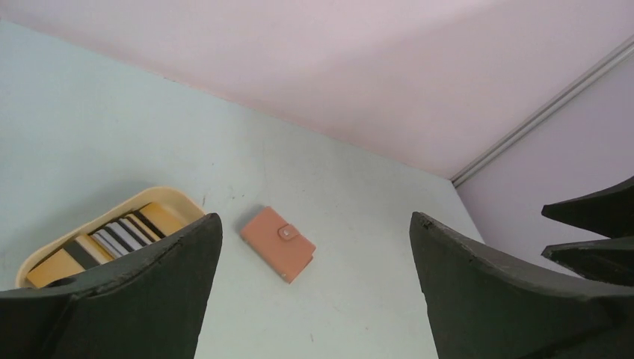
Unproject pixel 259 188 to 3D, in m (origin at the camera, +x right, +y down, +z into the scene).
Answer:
(-0.102, 0.014, 0.551)

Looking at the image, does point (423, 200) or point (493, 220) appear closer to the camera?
point (423, 200)

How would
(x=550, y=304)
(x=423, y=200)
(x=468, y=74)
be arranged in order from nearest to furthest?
1. (x=550, y=304)
2. (x=468, y=74)
3. (x=423, y=200)

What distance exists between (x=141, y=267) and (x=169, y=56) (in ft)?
1.965

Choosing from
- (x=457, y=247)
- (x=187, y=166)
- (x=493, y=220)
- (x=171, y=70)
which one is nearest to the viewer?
(x=457, y=247)

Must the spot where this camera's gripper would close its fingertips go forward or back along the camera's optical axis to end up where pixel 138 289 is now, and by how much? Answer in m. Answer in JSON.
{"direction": "back", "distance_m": 0.069}

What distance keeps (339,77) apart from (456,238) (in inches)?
24.61

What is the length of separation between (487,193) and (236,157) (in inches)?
31.29

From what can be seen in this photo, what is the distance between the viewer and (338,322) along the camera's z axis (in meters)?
0.474

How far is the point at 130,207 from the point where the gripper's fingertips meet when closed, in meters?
0.315

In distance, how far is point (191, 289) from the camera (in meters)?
0.112

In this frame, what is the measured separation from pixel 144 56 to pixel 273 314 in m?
0.495

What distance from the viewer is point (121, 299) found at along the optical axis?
0.240 feet

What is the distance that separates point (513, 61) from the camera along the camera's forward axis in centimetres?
74.3

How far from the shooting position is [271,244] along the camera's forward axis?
0.467m

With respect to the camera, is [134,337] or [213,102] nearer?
[134,337]

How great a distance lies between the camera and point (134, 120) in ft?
1.627

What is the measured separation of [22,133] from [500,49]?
864mm

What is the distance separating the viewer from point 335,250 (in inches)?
22.03

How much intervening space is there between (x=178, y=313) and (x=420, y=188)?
0.845 m

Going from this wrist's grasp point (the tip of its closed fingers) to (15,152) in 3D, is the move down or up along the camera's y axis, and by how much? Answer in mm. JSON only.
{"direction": "up", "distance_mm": 51}

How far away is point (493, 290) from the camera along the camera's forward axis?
7.8 cm

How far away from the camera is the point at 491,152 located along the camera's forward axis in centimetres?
98.9

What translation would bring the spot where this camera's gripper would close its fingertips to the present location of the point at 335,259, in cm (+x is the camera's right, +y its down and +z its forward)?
(3.0, 11.7, 39.7)

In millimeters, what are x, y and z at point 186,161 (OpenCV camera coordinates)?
(-207, -30, 502)

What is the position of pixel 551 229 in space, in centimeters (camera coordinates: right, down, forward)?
(60.6, 12.7, 82.9)

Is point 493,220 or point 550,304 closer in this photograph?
point 550,304
